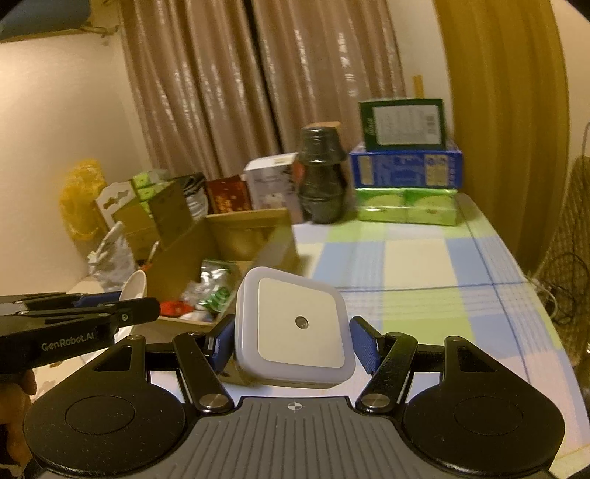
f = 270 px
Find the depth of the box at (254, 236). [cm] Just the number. 61.7
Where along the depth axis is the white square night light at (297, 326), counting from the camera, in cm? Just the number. 12.1
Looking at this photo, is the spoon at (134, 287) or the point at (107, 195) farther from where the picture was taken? point at (107, 195)
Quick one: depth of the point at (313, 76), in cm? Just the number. 135.7
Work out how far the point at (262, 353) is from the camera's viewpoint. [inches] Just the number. 4.1
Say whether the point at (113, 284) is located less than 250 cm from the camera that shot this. Yep.
